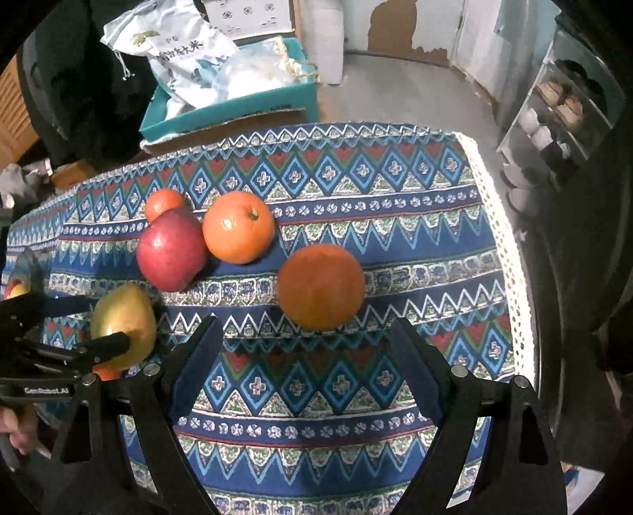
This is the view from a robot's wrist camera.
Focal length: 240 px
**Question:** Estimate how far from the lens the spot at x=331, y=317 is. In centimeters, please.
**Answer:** 15.9 centimeters

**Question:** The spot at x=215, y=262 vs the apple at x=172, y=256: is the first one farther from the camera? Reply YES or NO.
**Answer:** YES

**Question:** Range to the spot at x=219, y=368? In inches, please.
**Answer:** 7.5 inches

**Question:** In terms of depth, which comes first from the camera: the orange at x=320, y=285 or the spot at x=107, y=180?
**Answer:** the orange at x=320, y=285

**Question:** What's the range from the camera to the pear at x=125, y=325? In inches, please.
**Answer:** 6.2 inches

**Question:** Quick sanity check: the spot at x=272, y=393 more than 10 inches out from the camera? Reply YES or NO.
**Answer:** NO

